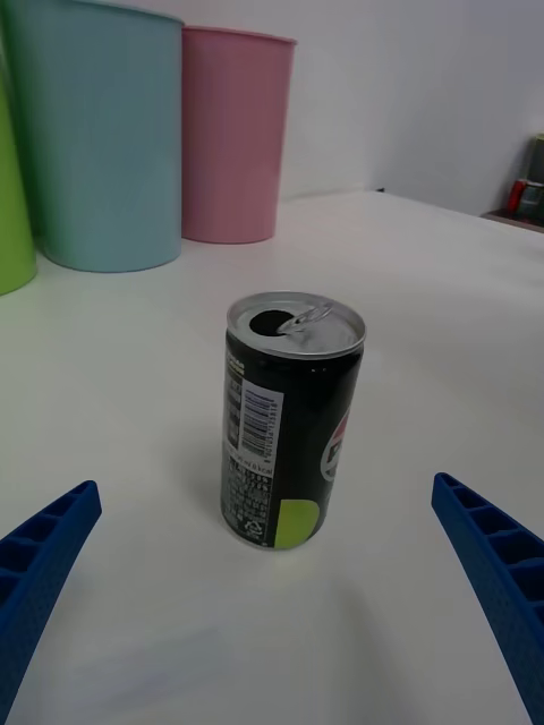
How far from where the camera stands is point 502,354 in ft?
1.228

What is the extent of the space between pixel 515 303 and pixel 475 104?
0.879 meters

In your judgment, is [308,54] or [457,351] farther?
[308,54]

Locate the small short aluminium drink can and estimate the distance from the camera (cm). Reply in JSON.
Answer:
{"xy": [292, 418], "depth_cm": 15.9}

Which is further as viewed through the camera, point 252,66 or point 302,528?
point 252,66

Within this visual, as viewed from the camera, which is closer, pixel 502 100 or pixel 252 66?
pixel 252 66

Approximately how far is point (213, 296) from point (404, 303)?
19.1 cm

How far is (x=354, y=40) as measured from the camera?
2.429 feet

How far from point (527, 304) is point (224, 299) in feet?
1.058

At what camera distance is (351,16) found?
2.345 ft

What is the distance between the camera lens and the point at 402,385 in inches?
12.64

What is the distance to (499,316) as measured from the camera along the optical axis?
439 mm

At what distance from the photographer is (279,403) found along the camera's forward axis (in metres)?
0.156

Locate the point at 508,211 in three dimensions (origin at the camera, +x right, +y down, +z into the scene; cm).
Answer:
(80.1, -51.8, 148.8)

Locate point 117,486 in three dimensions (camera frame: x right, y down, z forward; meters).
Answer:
(-0.076, 0.061, 0.222)

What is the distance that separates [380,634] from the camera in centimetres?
17.1

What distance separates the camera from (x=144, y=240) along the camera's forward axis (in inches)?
17.96

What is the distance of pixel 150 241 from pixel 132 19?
18.4cm
